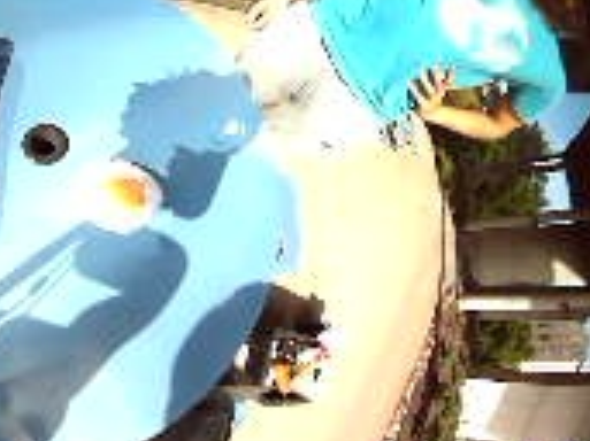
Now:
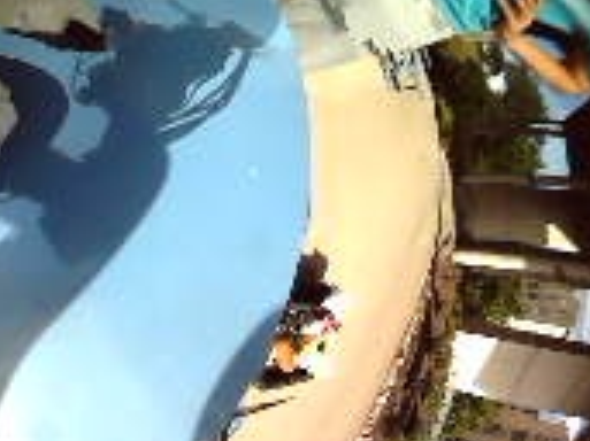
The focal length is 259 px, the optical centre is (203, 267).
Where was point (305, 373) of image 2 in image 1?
[302, 399]
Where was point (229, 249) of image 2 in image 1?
[236, 260]
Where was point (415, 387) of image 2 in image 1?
[422, 434]
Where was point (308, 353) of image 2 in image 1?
[303, 378]
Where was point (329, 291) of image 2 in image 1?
[325, 328]
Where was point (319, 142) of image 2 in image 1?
[317, 202]
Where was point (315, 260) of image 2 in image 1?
[312, 302]
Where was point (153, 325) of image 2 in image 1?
[202, 288]
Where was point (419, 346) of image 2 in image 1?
[424, 392]
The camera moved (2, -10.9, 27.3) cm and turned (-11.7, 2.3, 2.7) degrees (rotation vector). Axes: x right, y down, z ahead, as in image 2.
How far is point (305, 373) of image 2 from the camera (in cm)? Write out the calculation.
Same point in image 1: (302, 399)
Lens distortion: too large to triangulate
Depth ≈ 123.7 cm
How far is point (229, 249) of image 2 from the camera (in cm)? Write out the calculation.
Same point in image 1: (236, 260)
Lens distortion: small
Without the rotation = (236, 260) rotated by (11.7, -2.3, -2.7) degrees = (225, 205)
Disparity in y = 205 − 249 = -44 px
Pixels from centre = 205 − 267 = -62 px
Depth = (focal length × move down − pixels from centre × move ahead) / disparity = (259 × (-10.9) − (-62) × 27.3) / (-44) = (-2823.1 − (-1692.6)) / (-44) = -1130.5 / (-44) = 25.7 cm
